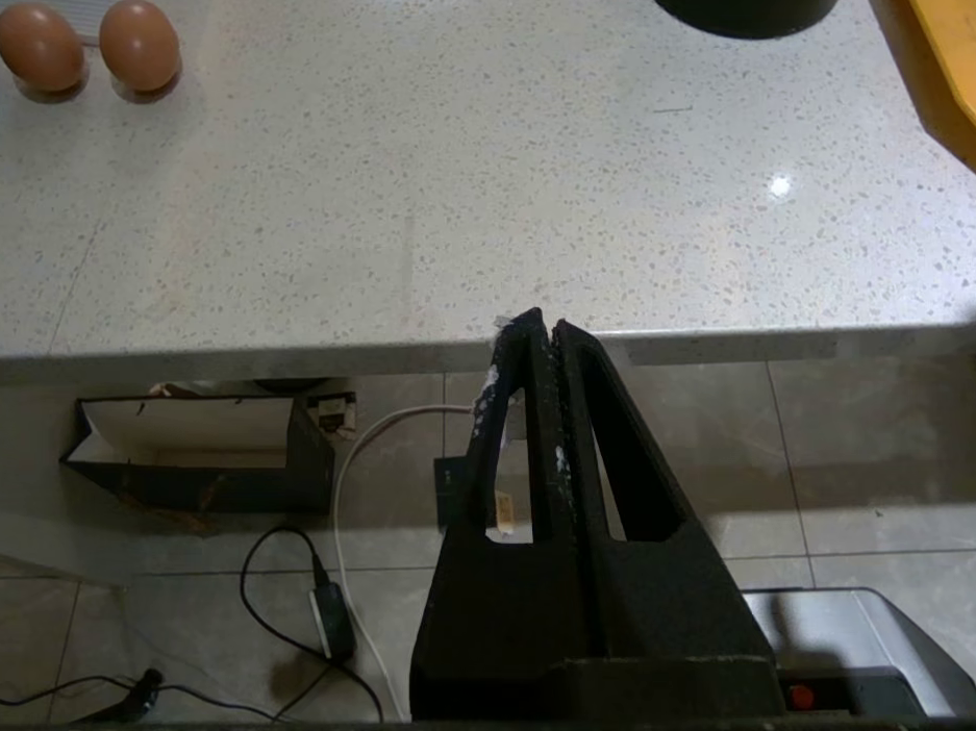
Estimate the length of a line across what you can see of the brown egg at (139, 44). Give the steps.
Actual size: about 4.5 cm
Edges: (105, 62), (173, 28)
Size in pixels = sqrt((173 - 105)^2 + (62 - 28)^2) = 76 px
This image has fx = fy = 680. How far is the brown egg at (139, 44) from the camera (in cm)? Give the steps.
Depth = focal length * actual size / size in pixels = 680 * 4.5 / 76 = 40.3 cm
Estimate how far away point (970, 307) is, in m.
0.355
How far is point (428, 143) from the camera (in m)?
0.410
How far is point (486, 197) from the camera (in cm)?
39.2
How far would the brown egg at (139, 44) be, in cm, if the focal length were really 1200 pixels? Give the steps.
Depth = focal length * actual size / size in pixels = 1200 * 4.5 / 76 = 71.1 cm
